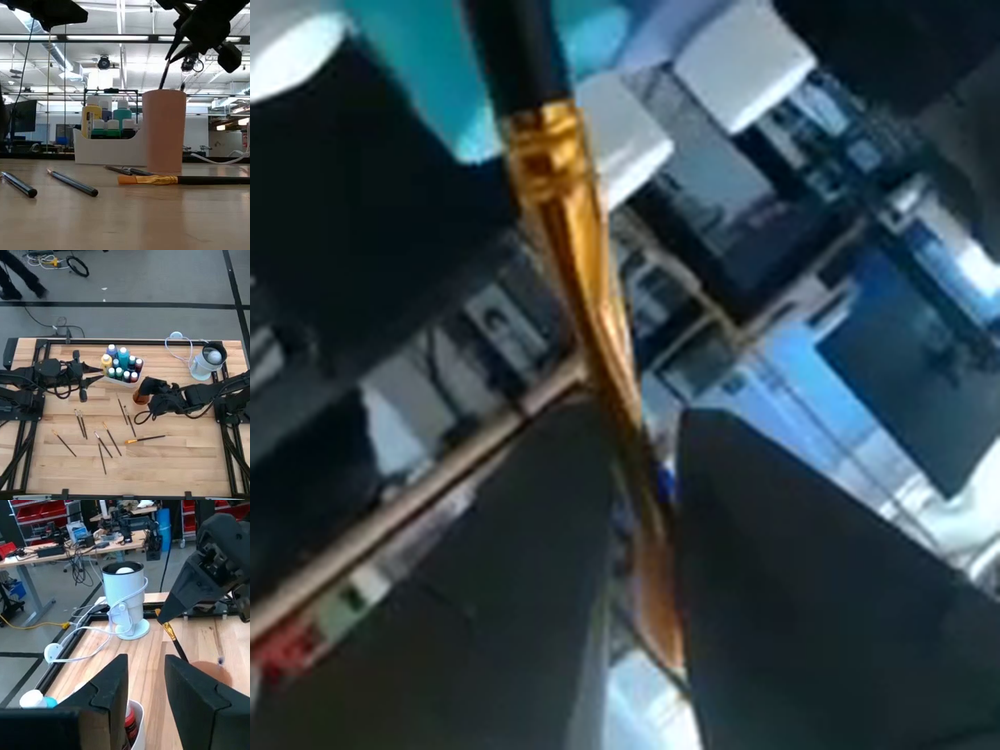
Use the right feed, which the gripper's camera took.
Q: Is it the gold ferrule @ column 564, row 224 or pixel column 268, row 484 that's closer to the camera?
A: The gold ferrule @ column 564, row 224
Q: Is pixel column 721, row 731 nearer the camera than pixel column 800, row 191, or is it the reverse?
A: Pixel column 721, row 731
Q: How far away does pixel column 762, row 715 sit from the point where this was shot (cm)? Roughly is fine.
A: 8 cm
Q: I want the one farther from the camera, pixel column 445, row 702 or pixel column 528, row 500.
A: Pixel column 528, row 500
